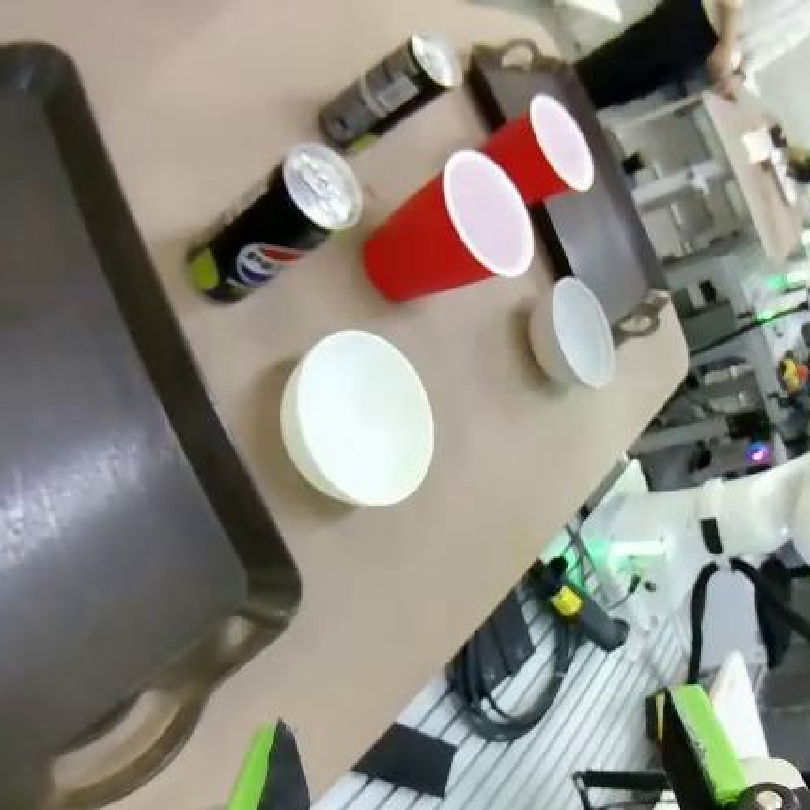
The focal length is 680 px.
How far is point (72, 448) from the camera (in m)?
0.324
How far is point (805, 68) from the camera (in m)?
3.058
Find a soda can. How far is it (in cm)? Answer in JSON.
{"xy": [309, 198], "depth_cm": 33.9}
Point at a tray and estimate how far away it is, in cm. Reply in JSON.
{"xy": [66, 559], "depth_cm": 31.0}
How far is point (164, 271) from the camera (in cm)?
38.9
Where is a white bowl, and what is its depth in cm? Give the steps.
Position in the image: (356, 403)
Opposite edges: (357, 331), (357, 504)
Span in the image = 504 − 331 = 173 px
Real span ≈ 11.8 cm
Distance from the camera = focal length × real span ÷ span in the image = 680 × 11.8 ÷ 173 = 46.4 cm
